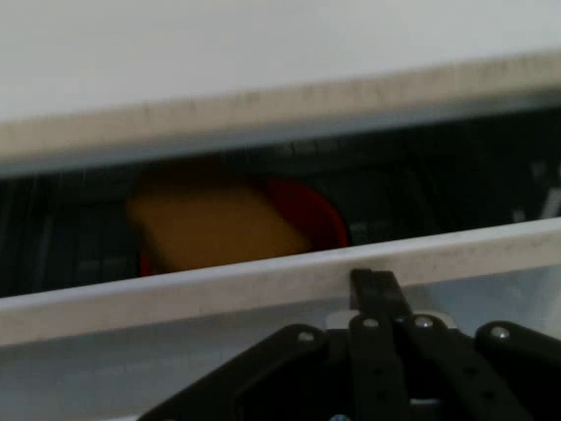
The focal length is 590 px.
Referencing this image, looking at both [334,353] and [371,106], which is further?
[371,106]

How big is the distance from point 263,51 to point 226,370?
0.157m

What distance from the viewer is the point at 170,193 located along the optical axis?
1.260 feet

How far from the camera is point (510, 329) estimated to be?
0.458ft

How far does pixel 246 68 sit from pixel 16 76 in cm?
9.4

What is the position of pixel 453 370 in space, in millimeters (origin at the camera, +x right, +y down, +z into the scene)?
(33, 31, 116)

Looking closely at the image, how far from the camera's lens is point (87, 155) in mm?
233

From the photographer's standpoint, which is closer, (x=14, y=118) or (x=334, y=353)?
(x=334, y=353)

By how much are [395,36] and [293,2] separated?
0.054m

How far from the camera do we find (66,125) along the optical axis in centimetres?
22.5

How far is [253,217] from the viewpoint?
373mm

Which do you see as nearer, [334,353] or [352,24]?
[334,353]

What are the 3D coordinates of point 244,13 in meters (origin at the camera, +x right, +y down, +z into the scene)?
(-0.016, -0.089, 0.266)

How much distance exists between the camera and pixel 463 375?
115mm

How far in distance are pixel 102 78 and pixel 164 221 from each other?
14.8cm

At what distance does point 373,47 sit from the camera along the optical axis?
24.1 centimetres

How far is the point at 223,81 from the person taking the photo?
0.230 meters

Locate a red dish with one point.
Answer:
(311, 216)
